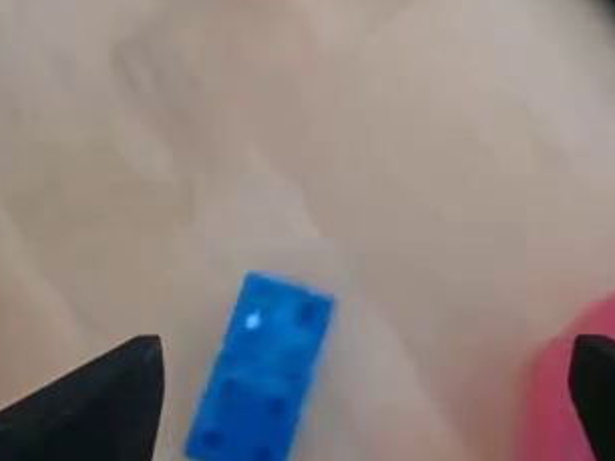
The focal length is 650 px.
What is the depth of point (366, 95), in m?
0.256
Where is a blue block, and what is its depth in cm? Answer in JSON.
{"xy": [264, 369], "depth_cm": 20.9}
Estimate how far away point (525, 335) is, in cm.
23.5
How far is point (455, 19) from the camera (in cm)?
26.6
